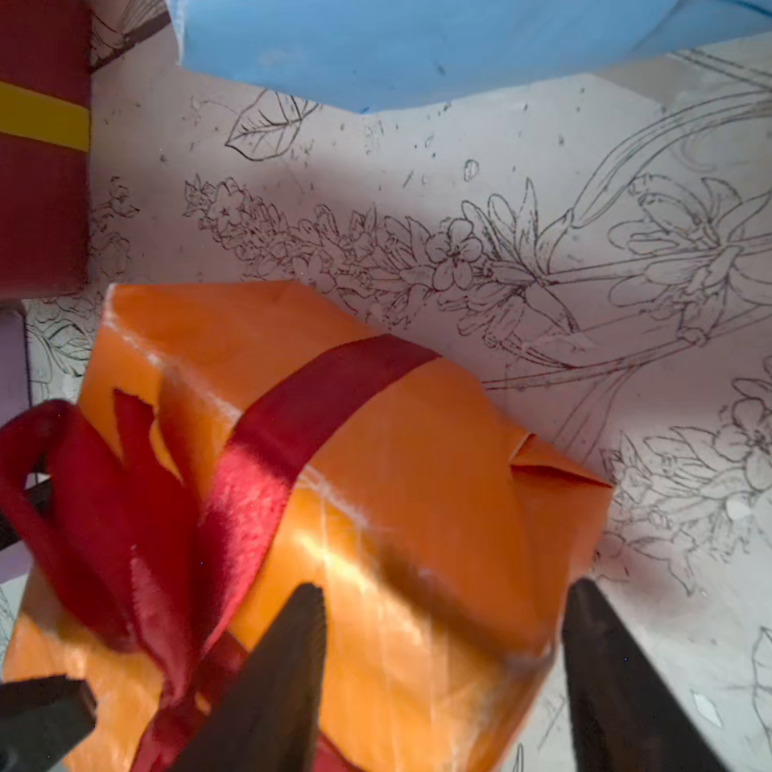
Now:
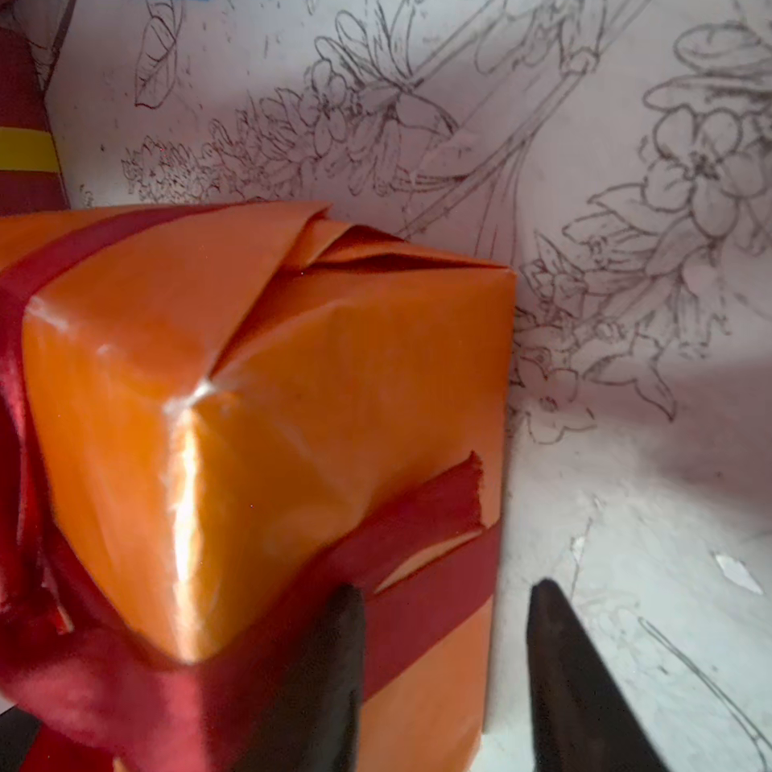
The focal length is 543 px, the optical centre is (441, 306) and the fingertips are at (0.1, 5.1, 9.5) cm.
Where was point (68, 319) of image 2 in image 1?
[366, 517]
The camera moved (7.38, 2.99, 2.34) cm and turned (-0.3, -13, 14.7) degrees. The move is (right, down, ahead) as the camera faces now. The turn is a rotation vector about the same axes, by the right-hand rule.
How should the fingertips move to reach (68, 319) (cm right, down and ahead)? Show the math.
Same point in image 1: (366, 517)
Lens distortion: small
With the camera's turn undone = (366, 517) rotated by (0.3, 13, -14.7) degrees = (544, 511)
Disparity in x = 544 - 68 = 476 px
Pixels from centre = 544 - 441 = 103 px
Depth = (focal length * move right - pixels from centre * move ahead) / disparity = (543 * 7.38 - 103 * 2.34) / 476 = (4007.34 - 241.02) / 476 = 3766.32 / 476 = 7.9 cm
Right of the camera = (x - centre x) * depth / focal length = (68 - 441) * 7.9 / 543 = -5.4 cm
Down from the camera = (y - centre y) * depth / focal length = (319 - 306) * 7.9 / 543 = 0.2 cm
Offset = (right, down, depth) - fingertips = (-5.4, 0.2, 7.9) - (0.1, 5.1, 9.5) = (-5.5, -4.9, -1.6) cm
If I closed now, would that point be between the fingertips? no
